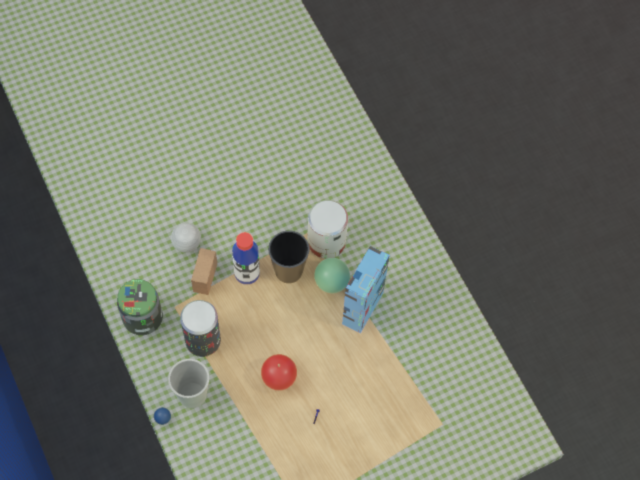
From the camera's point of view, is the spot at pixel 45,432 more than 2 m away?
yes

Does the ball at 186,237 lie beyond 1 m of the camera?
yes

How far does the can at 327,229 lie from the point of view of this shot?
about 2.28 m

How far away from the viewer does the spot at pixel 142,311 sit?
about 2.21 m

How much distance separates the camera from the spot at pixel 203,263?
about 2.30 m

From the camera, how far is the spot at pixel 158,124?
about 2.49 m

